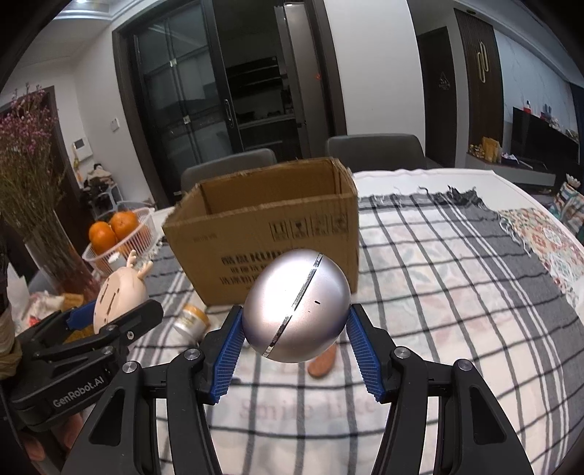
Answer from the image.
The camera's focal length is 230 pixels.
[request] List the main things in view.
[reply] Open box, table, chairs, oranges, basket, dried flowers, cabinet
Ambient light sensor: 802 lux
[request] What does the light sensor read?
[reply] The ambient light sensor reads 802 lux.
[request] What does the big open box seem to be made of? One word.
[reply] Cardboard
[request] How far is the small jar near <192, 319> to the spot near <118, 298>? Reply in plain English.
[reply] The distance separating the small jar near <192, 319> and the spot near <118, 298> is roughly 16.3 cm.
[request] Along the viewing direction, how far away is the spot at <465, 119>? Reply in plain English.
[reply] The spot at <465, 119> is at a depth of 175.3 cm.
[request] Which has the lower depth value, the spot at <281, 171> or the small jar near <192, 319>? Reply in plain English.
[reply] Of the spot at <281, 171> and the small jar near <192, 319>, the one in front from the camera's view is the small jar near <192, 319>.
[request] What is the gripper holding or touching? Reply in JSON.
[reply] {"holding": null, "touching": "patterned tablecloth"}
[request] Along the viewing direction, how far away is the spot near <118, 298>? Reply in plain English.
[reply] In camera coordinates, the spot near <118, 298> has a depth of 11.8 cm.
